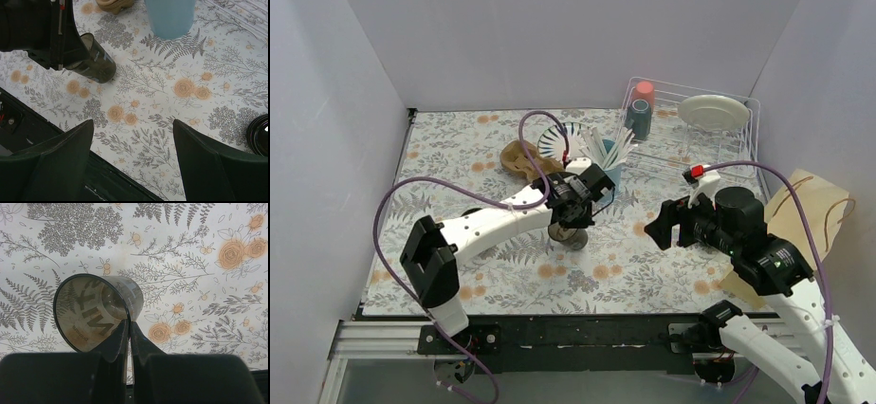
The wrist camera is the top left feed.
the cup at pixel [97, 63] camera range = 330 mm
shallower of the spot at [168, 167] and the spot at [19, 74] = The spot at [168, 167]
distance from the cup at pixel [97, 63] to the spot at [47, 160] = 281 mm
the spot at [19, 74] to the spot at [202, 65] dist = 532 mm
